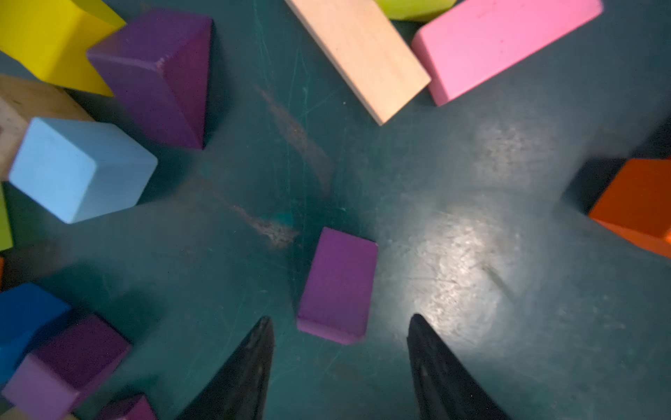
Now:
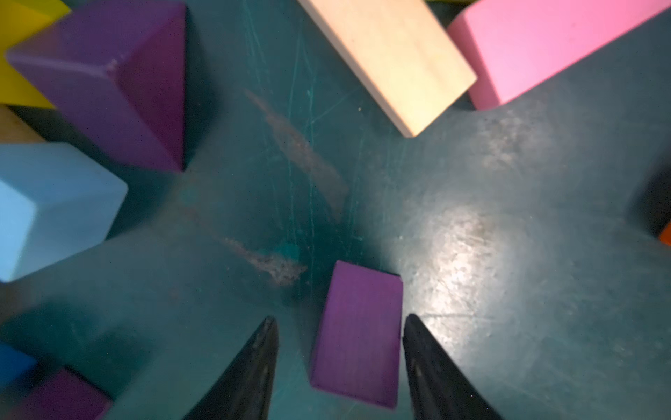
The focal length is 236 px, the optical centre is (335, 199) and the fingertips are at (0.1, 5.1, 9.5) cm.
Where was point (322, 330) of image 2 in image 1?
[308, 284]
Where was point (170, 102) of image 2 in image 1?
[197, 93]
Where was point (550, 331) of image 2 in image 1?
[504, 295]
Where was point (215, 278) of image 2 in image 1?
[224, 239]
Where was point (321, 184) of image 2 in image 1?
[312, 163]
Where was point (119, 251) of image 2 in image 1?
[147, 214]
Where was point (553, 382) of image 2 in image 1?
[506, 341]
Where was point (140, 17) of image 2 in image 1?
[179, 27]
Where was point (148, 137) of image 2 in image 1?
[179, 119]
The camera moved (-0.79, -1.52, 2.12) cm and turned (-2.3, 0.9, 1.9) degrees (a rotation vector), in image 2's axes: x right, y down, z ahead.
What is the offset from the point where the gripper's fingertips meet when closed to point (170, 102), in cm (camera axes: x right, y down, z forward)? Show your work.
In image 1: (197, 93)
Lens distortion: small, but non-square pixels can throw off triangulation
Depth by eye ≈ 8.3 cm
Right of the camera ≈ -5.9 cm
Down from the camera ≈ -3.2 cm
From the fingertips = (right, down, depth) - fingertips = (-5.9, -3.2, 8.3) - (0.1, 5.1, 9.5) = (-6.0, -8.3, -1.2) cm
Is that point where the fingertips would close? no
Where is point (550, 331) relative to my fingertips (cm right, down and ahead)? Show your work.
In image 1: (504, 295)
Lens distortion: small
With the camera's turn undone = (504, 295) rotated by (2.3, -0.9, -1.9) degrees = (499, 278)
Shift in y = 278 - 331 = -53 px
Pixels from centre = 278 - 199 = 79 px
Depth = (focal length · move down - pixels from centre · move ahead) / shift = (236 · (-1.52) - 79 · 2.12) / (-53) = (-358.72 - 167.48) / (-53) = -526.2 / (-53) = 9.9 cm
Right of the camera ≈ 9.1 cm
Down from the camera ≈ 5.2 cm
From the fingertips = (right, down, depth) - fingertips = (9.1, 5.2, 9.9) - (0.1, 5.1, 9.5) = (9.0, 0.1, 0.4) cm
Is that point where the fingertips would close? no
